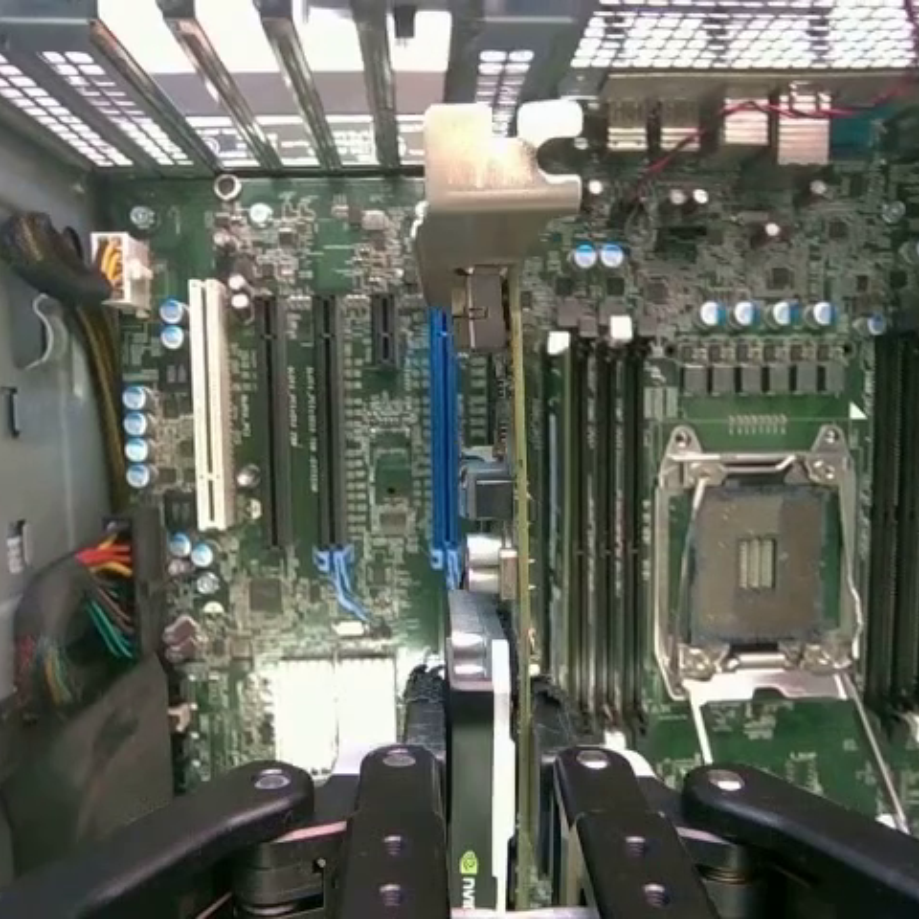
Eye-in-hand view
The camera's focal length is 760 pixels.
Can you estimate how far the CPU socket at pixel (759, 611) is from the motherboard at pixel (759, 353), in m?
Answer:
0.096 m.
If I'm looking through this camera, how far away is the CPU socket at pixel (759, 611), in m?
Answer:
0.281 m.
How wide is the CPU socket at pixel (759, 611), so I know how far to open the claw, in m?
Answer:
0.073 m.
